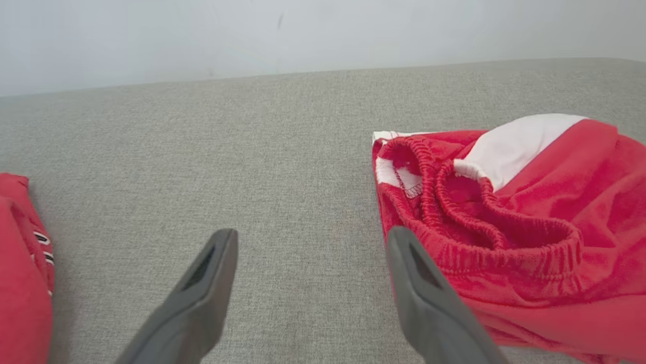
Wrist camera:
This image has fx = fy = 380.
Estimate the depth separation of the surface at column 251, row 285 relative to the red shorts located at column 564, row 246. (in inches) 2.4 in
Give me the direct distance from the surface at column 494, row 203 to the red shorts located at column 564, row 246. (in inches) 1.9 in
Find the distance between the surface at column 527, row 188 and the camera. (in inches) 8.0 in
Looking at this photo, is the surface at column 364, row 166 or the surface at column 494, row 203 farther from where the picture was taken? the surface at column 364, row 166
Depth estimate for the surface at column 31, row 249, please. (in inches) 8.1 in
